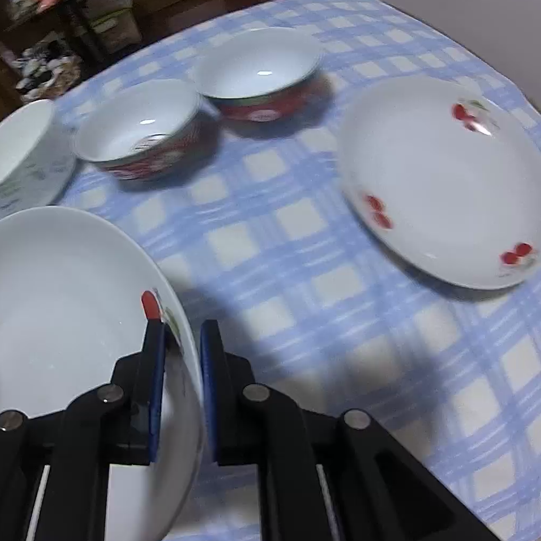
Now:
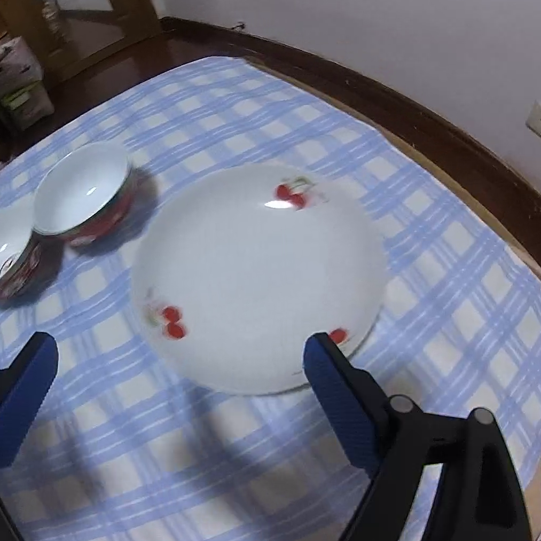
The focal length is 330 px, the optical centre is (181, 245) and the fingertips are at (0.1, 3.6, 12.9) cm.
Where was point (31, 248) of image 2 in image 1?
[192, 117]
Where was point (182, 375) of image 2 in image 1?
[399, 267]
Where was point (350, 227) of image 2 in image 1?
[521, 155]
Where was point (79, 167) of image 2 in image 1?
[251, 47]
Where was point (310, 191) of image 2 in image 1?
[483, 116]
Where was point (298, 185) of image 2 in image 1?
[472, 108]
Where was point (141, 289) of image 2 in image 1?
[346, 171]
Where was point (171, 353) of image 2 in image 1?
[383, 243]
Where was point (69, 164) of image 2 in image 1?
[240, 42]
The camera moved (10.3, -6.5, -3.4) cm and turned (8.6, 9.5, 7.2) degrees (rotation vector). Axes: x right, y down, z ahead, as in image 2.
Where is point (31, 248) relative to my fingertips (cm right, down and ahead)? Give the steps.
Same point in image 1: (192, 117)
Lens distortion: too large to triangulate
Depth ≈ 28.6 cm
Right of the camera ≈ -14.0 cm
Down from the camera ≈ 0.3 cm
Offset = (right, down, depth) - fingertips = (-14.0, 0.3, 28.6) - (0.1, 3.6, 12.9) = (-14.1, -3.3, 15.7) cm
Would closing now pinch that exact spot? no
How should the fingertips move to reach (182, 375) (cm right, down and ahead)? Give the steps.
Same point in image 1: (399, 267)
Lens distortion: too large to triangulate
Depth ≈ 21.7 cm
Right of the camera ≈ 0.1 cm
Down from the camera ≈ 9.1 cm
Offset = (right, down, depth) - fingertips = (0.1, 9.1, 21.7) - (0.1, 3.6, 12.9) = (0.0, 5.5, 8.8) cm
Would closing now pinch that exact spot? no
